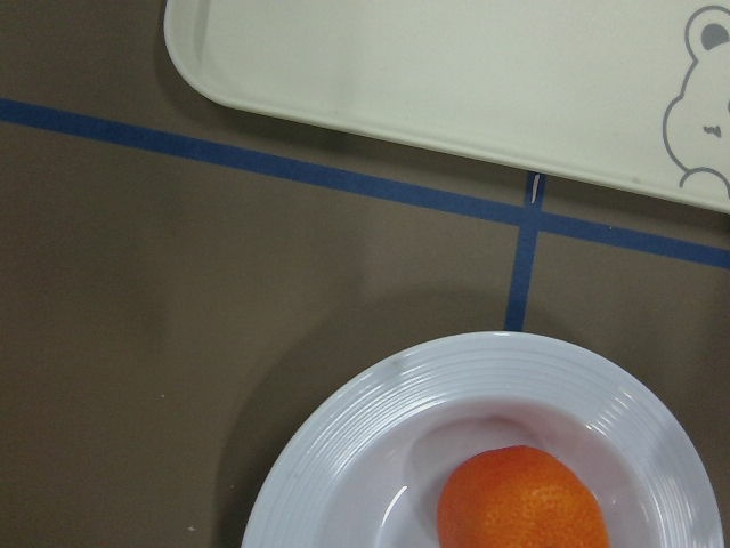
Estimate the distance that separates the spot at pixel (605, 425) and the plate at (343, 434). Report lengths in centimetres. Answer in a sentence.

As the crow flies, the spot at pixel (605, 425) to the plate at (343, 434) is 11.8 centimeters.

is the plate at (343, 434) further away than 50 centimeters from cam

no

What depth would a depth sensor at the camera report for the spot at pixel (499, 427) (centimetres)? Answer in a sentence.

Seen from the camera, the spot at pixel (499, 427) lies at a depth of 24.5 centimeters.

